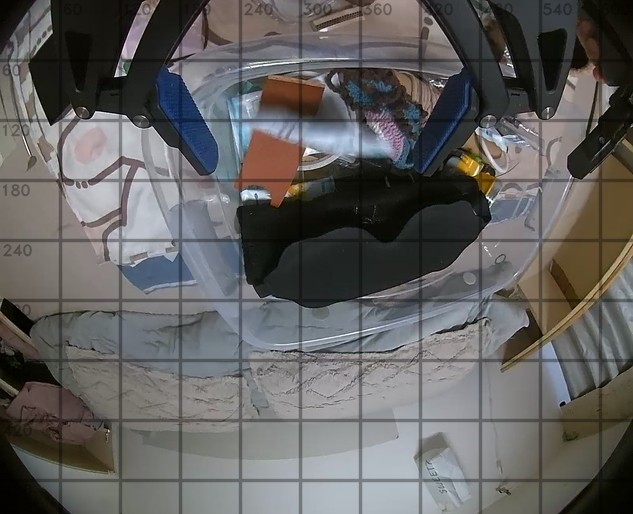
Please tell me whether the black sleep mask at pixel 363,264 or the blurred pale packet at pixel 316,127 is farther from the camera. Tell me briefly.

The black sleep mask is the farther one.

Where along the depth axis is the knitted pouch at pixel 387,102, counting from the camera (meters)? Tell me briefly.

Estimated at 0.163 m.

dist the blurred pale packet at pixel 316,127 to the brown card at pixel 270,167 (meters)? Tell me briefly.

It's about 0.053 m.

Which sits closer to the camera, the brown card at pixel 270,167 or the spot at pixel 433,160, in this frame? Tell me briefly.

The spot at pixel 433,160 is the nearer one.

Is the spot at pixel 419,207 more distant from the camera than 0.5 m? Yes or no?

No.

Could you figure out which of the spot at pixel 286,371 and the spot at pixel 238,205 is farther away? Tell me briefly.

Looks like the spot at pixel 286,371.

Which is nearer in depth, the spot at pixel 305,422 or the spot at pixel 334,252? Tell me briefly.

The spot at pixel 334,252, by the look of it.

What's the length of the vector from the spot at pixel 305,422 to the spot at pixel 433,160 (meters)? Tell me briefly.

Approximately 0.825 m.

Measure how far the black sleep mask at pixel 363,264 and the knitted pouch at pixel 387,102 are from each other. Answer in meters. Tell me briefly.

~0.143 m

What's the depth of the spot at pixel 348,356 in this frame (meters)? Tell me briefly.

The spot at pixel 348,356 sits about 0.526 m away.

